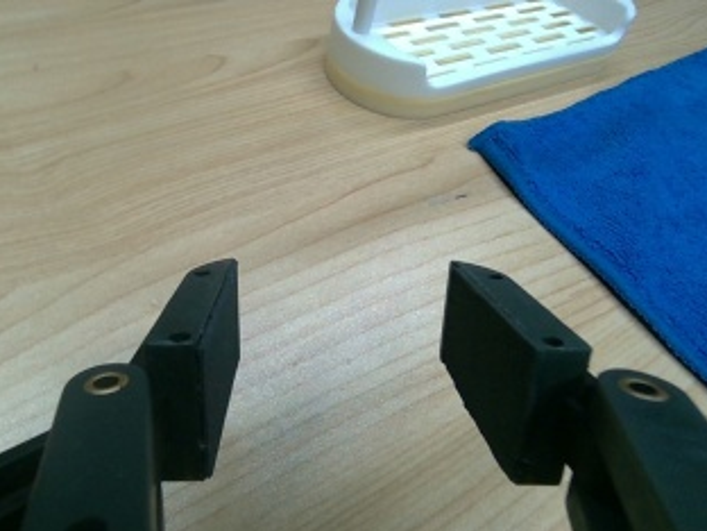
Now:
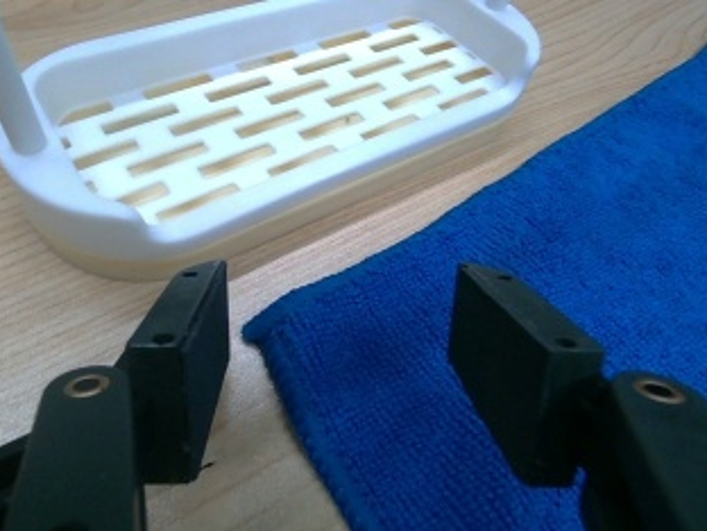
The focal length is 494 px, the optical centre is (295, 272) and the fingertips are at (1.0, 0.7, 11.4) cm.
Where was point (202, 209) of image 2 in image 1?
[446, 76]
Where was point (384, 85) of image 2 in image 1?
[530, 30]
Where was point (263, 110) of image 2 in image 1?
[461, 37]
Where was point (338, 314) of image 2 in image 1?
[524, 137]
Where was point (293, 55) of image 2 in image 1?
[469, 11]
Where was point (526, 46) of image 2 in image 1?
[626, 8]
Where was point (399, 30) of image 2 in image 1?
[533, 3]
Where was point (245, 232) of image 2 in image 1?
[468, 94]
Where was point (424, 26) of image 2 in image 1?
[549, 2]
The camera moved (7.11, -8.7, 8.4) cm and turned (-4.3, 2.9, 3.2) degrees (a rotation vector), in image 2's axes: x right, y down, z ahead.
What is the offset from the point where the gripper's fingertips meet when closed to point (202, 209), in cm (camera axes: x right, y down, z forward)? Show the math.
In image 1: (446, 76)
Lens distortion: small
Corrected for the turn = (446, 76) rotated by (4.3, -2.9, -3.2) degrees = (411, 27)
Disparity in x = 411 - 202 = 209 px
Pixels from centre = 411 - 295 = 116 px
Depth = (focal length × move right - pixels from centre × move ahead) / disparity = (494 × 7.11 - 116 × 8.4) / 209 = (3512.34 - 974.4) / 209 = 2537.94 / 209 = 12.1 cm
Right of the camera = (x - centre x) × depth / focal length = (202 - 295) × 12.1 / 494 = -2.3 cm
Down from the camera = (y - centre y) × depth / focal length = (209 - 272) × 12.1 / 494 = -1.5 cm
From the fingertips = (right, down, depth) - fingertips = (-2.3, -1.5, 12.1) - (1.0, 0.7, 11.4) = (-3.3, -2.2, 0.7) cm
Between the fingers? no
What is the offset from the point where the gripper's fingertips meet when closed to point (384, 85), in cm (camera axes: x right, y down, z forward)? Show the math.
In image 1: (530, 30)
Lens distortion: small
Corrected for the turn = (530, 30) rotated by (4.3, -2.9, -3.2) degrees = (494, -24)
Disparity in x = 494 - 384 = 110 px
Pixels from centre = 494 - 295 = 199 px
Depth = (focal length × move right - pixels from centre × move ahead) / disparity = (494 × 7.11 - 199 × 8.4) / 110 = (3512.34 - 1671.6) / 110 = 1840.74 / 110 = 16.7 cm
Right of the camera = (x - centre x) × depth / focal length = (384 - 295) × 16.7 / 494 = 3.0 cm
Down from the camera = (y - centre y) × depth / focal length = (85 - 272) × 16.7 / 494 = -6.3 cm
From the fingertips = (right, down, depth) - fingertips = (3.0, -6.3, 16.7) - (1.0, 0.7, 11.4) = (2.0, -7.0, 5.3) cm
Between the fingers? no
